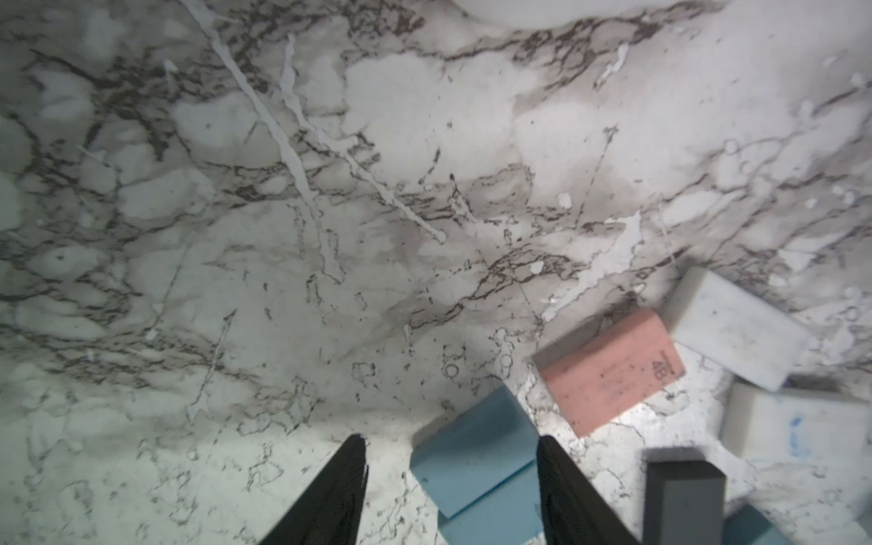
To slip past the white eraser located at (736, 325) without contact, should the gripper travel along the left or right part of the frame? left
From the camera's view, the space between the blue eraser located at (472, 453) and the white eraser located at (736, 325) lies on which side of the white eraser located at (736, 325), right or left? left
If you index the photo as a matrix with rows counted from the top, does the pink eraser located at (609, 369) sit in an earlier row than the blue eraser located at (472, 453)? yes
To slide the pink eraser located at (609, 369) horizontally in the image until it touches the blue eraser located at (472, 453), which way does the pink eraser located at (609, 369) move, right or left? left
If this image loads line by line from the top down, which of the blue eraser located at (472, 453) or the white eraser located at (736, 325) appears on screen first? the white eraser
